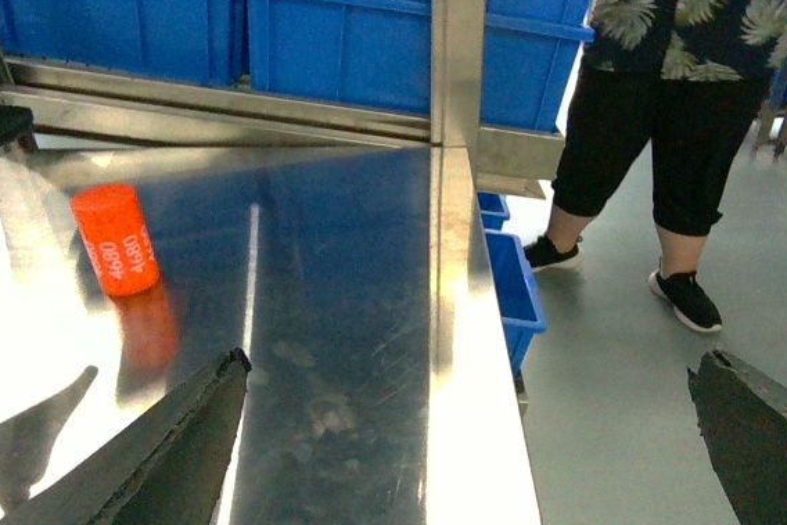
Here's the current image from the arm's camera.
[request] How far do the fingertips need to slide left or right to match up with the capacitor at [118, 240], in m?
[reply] I'd say 0.250 metres left.
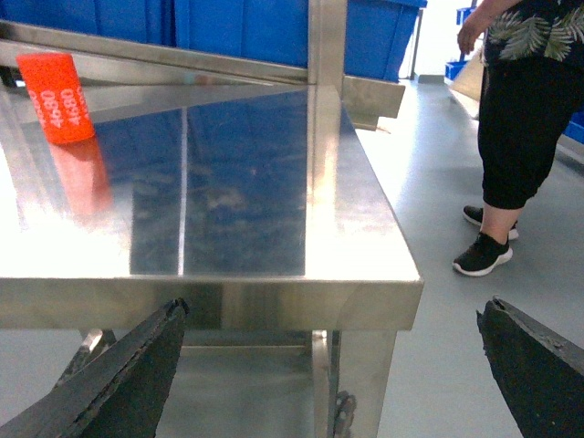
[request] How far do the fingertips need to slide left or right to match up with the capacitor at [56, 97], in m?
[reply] I'd say 0.255 metres left.
